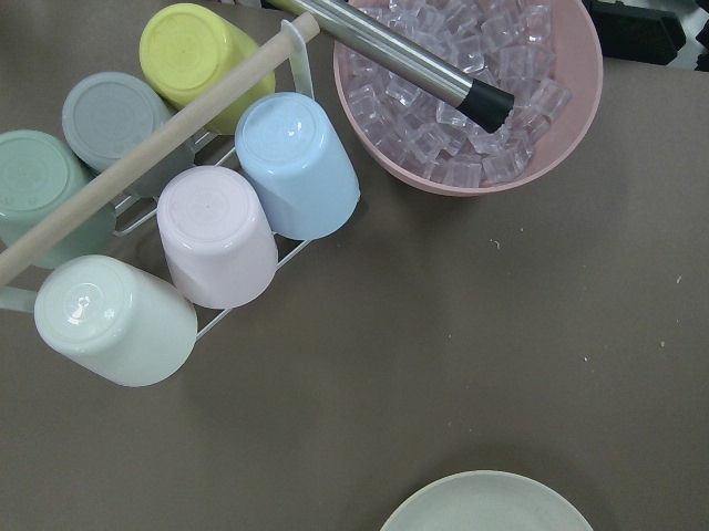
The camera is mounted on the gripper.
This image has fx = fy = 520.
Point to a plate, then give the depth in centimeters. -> column 487, row 508, 42.1 centimetres
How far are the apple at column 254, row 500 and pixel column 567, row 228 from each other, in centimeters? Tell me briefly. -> This photo doesn't show any apple.
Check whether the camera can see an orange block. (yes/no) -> No.
